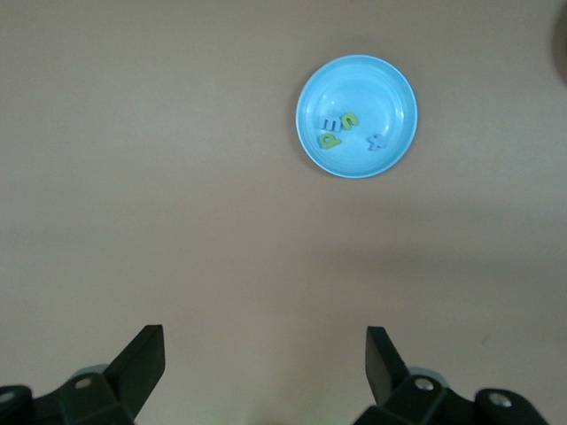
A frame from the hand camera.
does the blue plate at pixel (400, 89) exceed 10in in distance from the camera yes
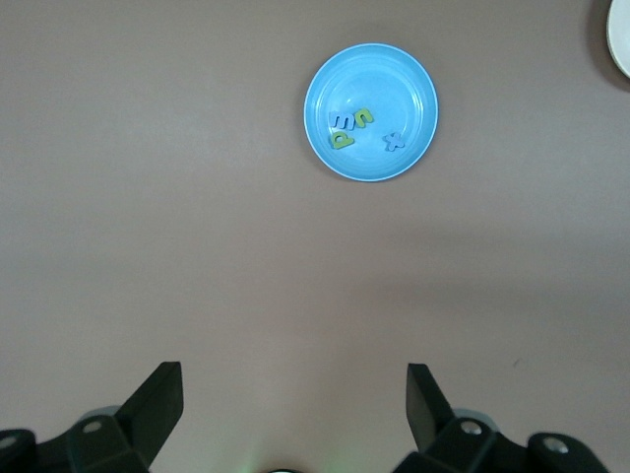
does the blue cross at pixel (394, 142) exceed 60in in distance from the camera no
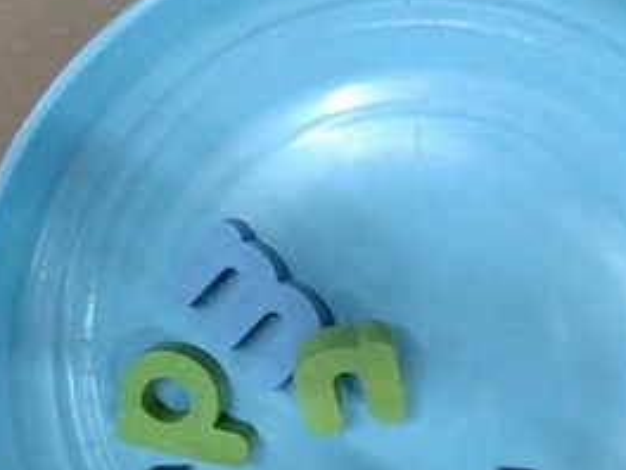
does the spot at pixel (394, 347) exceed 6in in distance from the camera yes
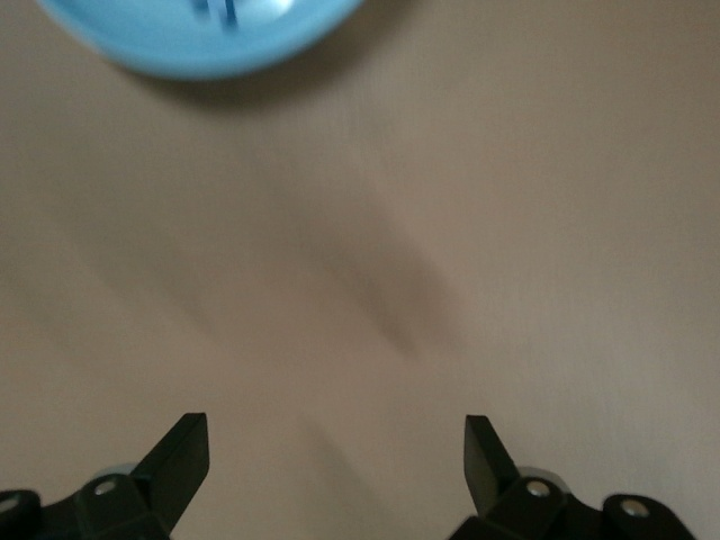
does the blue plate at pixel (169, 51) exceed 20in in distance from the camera no
